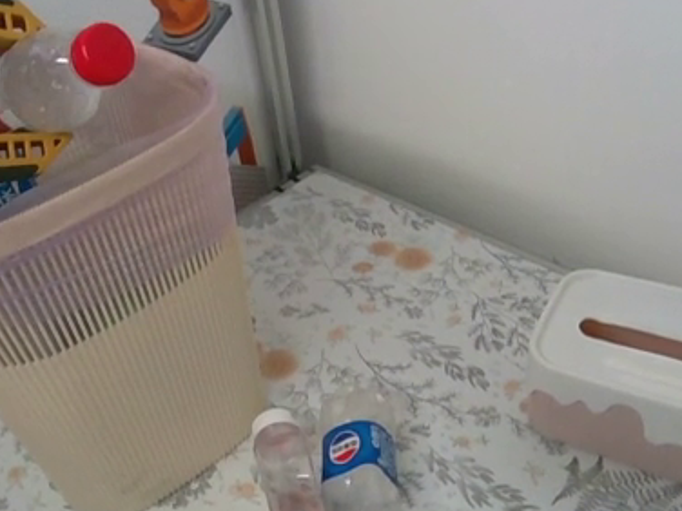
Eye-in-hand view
The red cap at pixel (102, 53) has a depth from the camera of 14.9 inches.
In the real scene, the red cap at pixel (102, 53) and point (459, 82) are separated by 19.3 inches, point to point.
Point (19, 287) appears at a camera distance of 15.6 inches.
Point (321, 86) and point (641, 457) sit about 24.5 inches from each other.
Seen from the camera, point (459, 82) lies at a depth of 31.1 inches.
The z-distance from the camera to point (641, 457) is 21.1 inches.
Point (325, 163) lies at roughly 41.1 inches from the camera.
Looking through the camera, point (438, 89) is about 32.3 inches away.
